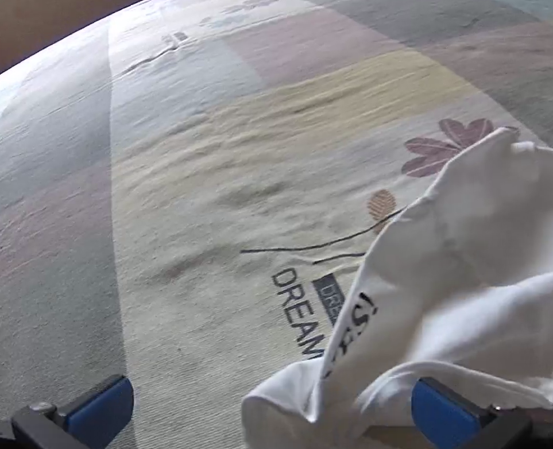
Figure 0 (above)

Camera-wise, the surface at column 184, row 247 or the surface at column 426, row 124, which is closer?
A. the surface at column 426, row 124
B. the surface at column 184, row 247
B.
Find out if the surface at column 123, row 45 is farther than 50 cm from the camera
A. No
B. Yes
B.
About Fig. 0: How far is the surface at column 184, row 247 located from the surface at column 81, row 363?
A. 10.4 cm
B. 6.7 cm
A.
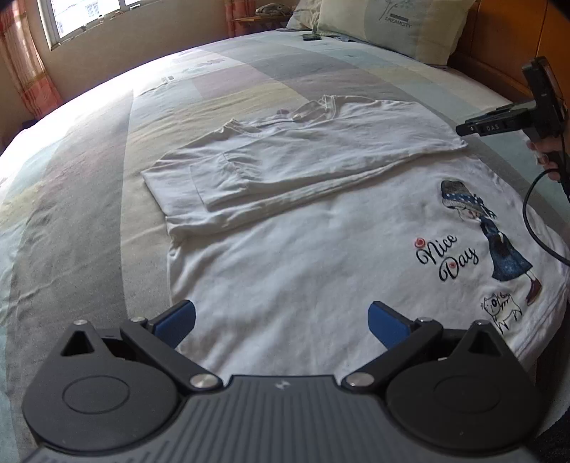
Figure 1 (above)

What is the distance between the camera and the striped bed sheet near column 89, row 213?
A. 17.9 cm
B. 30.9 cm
B.
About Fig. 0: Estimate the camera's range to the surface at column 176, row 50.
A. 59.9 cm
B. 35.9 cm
A.
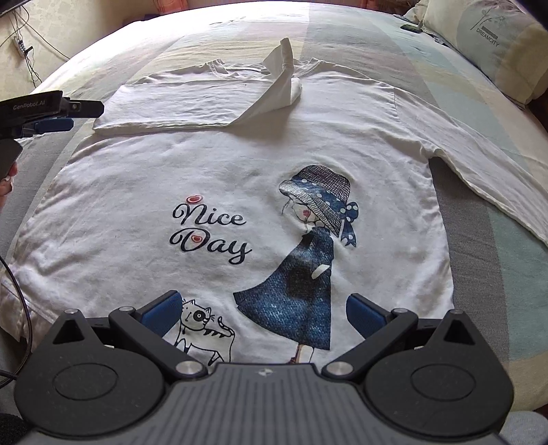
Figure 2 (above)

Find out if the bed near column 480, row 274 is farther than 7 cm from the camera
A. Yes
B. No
A.
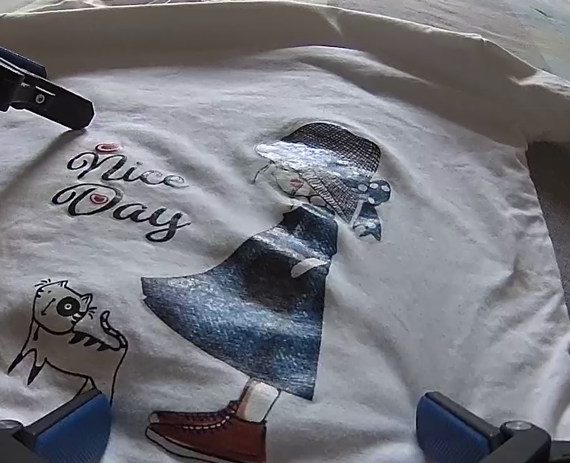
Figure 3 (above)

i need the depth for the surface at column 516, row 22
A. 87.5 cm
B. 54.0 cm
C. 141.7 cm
B.
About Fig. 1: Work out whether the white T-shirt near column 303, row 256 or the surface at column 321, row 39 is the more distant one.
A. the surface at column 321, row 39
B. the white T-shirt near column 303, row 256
A.
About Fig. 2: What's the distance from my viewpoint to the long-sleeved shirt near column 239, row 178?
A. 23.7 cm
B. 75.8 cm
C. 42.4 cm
A.
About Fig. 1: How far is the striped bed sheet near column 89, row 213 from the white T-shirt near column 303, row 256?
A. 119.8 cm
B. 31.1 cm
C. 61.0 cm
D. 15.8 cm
B.
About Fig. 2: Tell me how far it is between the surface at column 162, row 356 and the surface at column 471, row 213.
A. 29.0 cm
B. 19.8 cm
A.
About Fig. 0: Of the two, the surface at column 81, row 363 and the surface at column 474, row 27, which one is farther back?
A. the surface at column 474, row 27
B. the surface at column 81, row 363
A.
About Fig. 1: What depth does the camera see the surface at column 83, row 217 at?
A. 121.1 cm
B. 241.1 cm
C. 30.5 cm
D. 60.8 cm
C.
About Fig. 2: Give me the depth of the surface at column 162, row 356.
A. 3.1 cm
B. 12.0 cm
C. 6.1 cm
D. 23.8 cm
C.
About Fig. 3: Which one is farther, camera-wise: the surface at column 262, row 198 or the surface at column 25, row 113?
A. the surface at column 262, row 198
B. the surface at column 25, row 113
B.
